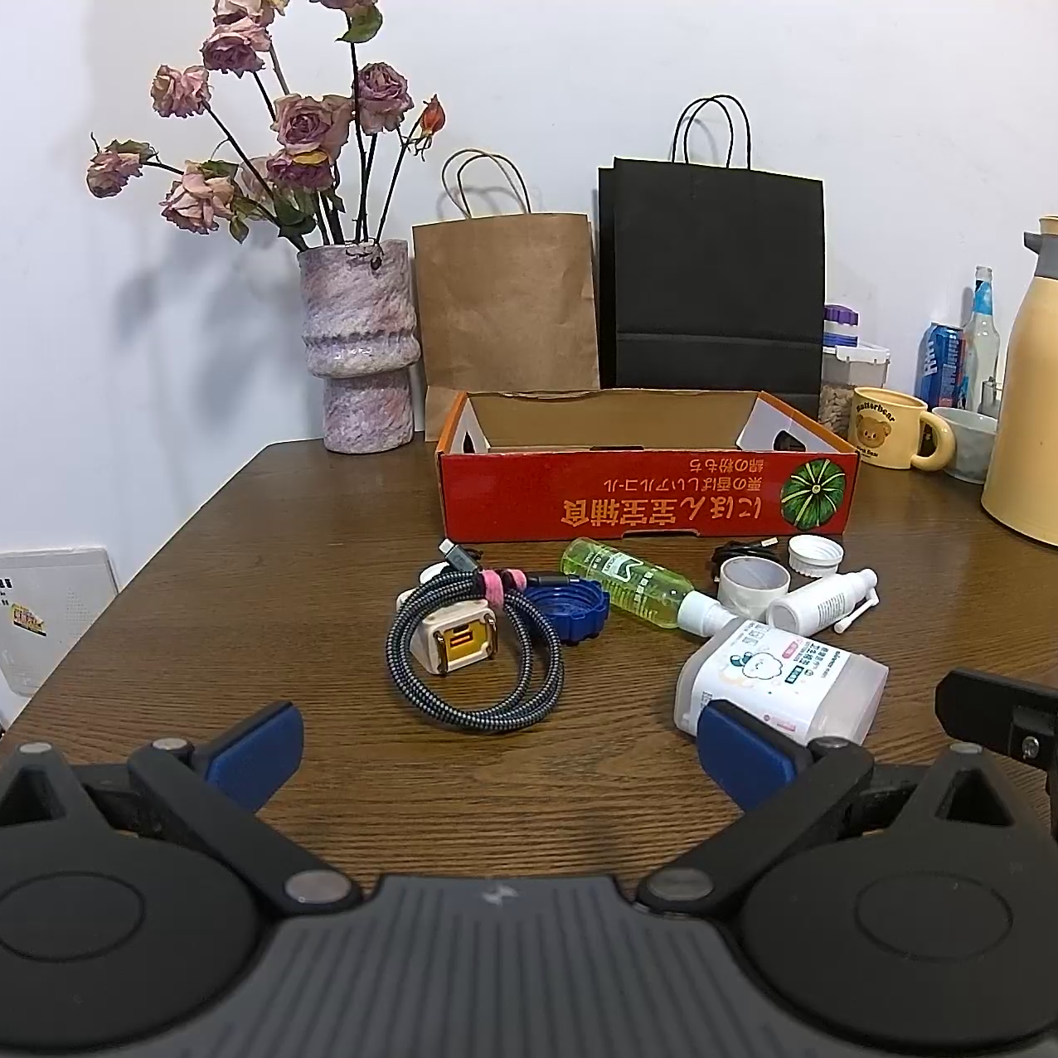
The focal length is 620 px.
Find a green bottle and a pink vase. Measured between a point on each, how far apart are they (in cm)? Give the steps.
Green bottle: pixel (645, 589), depth ≈ 35.2 cm
Pink vase: pixel (360, 319), depth ≈ 62.0 cm
Gap in the image plane ≈ 35.9 cm
Depth gap = 62.0 − 35.2 = 26.8 cm
Straight-line distance = √(gap in the image plane² + depth gap²) = √(35.9² + 26.8²) = 44.8 cm
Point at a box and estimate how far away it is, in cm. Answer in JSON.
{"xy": [604, 462], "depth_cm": 43.7}
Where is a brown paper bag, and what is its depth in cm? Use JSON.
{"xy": [507, 316], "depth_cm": 67.9}
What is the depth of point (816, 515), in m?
0.46
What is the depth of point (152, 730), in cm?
28.6
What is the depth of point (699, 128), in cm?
62.5
